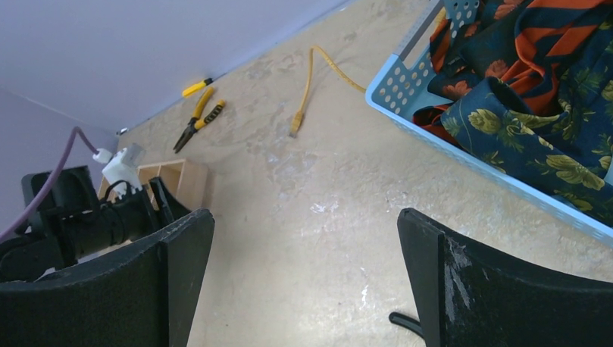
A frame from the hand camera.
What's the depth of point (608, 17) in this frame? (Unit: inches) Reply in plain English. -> Along the camera's viewing axis, point (608, 17) is 12 inches out.
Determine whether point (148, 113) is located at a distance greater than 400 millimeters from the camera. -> yes
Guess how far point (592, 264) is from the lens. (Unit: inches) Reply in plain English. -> In camera coordinates, point (592, 264) has a depth of 11 inches.
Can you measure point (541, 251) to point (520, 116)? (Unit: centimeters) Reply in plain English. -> The distance separating point (541, 251) and point (520, 116) is roughly 15 centimeters.
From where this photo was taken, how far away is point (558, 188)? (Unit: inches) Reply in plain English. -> Point (558, 188) is at a depth of 10 inches.
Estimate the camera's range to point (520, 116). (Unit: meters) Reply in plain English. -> The distance from the camera to point (520, 116) is 0.25 meters.
